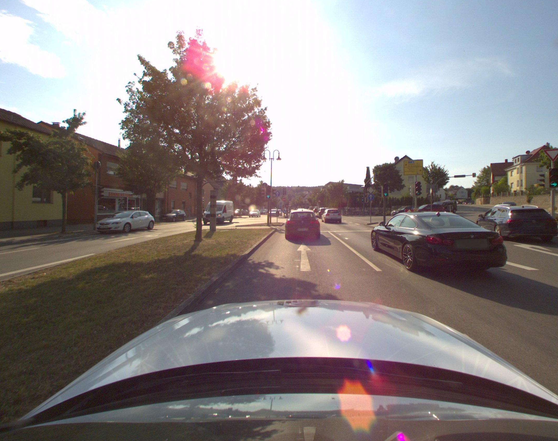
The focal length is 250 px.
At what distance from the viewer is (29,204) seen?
19.3 metres

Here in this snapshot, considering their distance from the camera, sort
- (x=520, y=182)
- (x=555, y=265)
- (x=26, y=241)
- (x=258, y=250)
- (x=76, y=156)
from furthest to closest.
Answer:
(x=520, y=182) → (x=76, y=156) → (x=26, y=241) → (x=258, y=250) → (x=555, y=265)

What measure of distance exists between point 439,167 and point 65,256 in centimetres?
5830

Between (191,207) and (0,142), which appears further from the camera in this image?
(191,207)

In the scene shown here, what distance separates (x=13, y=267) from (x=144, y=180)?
19.2 meters

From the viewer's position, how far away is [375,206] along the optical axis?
4769 centimetres

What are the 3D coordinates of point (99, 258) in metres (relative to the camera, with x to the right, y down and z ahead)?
(-5.26, 1.08, 7.90)

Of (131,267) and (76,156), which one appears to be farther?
(76,156)

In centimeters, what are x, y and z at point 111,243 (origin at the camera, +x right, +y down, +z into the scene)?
(-761, 101, 1216)

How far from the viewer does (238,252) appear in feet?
27.1

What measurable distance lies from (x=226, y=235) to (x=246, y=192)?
5703 centimetres

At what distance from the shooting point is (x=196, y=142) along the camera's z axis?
8.17m

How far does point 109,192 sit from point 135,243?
18893 millimetres

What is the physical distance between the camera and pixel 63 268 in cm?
668

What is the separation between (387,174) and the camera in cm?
4342

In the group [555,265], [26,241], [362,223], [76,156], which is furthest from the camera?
[362,223]

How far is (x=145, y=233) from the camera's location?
678 inches

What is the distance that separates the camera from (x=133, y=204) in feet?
104

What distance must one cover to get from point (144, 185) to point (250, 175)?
63.1 ft

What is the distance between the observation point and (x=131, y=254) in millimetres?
8312

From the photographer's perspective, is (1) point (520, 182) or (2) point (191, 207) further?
(1) point (520, 182)

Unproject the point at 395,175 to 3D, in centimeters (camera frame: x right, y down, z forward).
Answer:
(2087, -789, 4345)

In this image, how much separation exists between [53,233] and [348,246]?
18679mm
